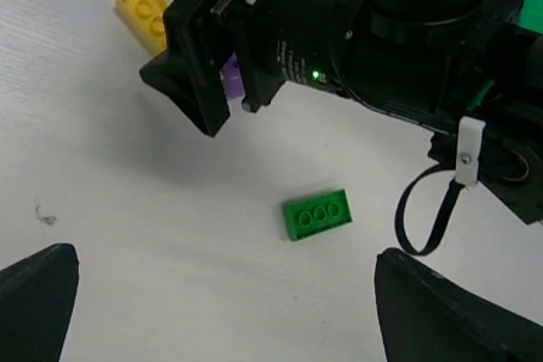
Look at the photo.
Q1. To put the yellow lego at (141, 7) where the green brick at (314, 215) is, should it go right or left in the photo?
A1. right

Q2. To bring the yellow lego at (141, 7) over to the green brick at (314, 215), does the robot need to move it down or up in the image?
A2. down

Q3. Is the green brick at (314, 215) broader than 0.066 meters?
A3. no

